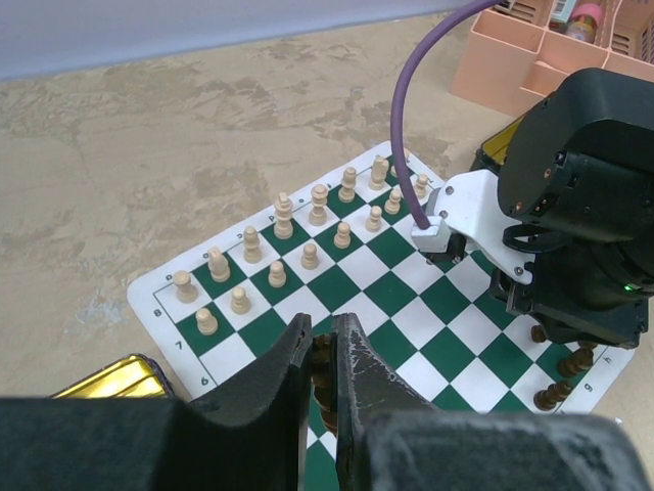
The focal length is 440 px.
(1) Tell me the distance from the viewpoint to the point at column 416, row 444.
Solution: Seen from the camera, the point at column 416, row 444 lies at a depth of 1.3 in.
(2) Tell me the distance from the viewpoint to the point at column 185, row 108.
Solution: Seen from the camera, the point at column 185, row 108 lies at a depth of 20.9 in.
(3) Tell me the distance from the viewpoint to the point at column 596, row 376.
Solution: Seen from the camera, the point at column 596, row 376 lies at a depth of 14.6 in.
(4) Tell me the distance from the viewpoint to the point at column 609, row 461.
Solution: Seen from the camera, the point at column 609, row 461 lies at a depth of 1.2 in.
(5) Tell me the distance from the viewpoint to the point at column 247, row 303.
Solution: Seen from the camera, the point at column 247, row 303 lies at a depth of 15.0 in.
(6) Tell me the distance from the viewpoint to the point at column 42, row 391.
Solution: Seen from the camera, the point at column 42, row 391 lies at a depth of 13.4 in.
